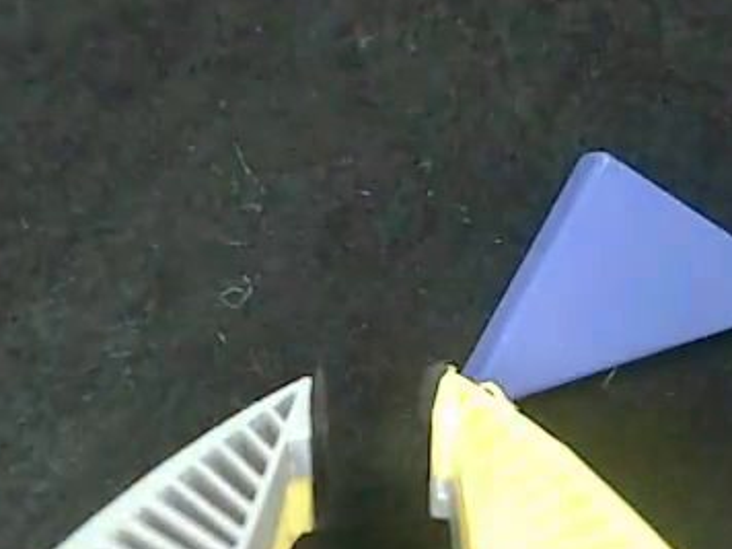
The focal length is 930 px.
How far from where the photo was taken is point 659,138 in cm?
16.0

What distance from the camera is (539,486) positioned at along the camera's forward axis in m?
0.11

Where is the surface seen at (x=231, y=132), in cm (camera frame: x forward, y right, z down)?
(14.5, -2.1, -2.2)

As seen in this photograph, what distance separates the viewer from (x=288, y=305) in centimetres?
14.8

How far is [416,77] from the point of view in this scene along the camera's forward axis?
5.95 inches

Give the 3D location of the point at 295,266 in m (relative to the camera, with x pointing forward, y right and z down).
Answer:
(0.148, -0.011, -0.001)

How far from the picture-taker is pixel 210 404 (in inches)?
5.72

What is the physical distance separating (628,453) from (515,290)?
0.117ft

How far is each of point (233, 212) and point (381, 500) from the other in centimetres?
5.2

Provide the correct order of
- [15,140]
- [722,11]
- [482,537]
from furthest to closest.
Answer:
1. [722,11]
2. [15,140]
3. [482,537]

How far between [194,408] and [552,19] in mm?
86

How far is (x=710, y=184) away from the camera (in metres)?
0.16

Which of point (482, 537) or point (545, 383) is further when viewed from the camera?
point (545, 383)

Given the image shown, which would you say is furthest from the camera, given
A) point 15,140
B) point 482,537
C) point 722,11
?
point 722,11

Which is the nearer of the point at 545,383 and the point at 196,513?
the point at 196,513

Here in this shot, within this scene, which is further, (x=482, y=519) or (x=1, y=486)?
(x=1, y=486)

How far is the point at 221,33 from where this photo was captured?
145 millimetres

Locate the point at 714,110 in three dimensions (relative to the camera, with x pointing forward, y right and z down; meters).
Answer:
(0.162, 0.061, -0.029)

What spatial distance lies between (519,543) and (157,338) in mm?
68

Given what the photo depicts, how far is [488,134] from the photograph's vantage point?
0.15 m

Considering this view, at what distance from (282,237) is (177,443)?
3.6 cm

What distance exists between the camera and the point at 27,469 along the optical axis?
14.0 cm

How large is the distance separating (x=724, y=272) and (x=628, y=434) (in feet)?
0.10
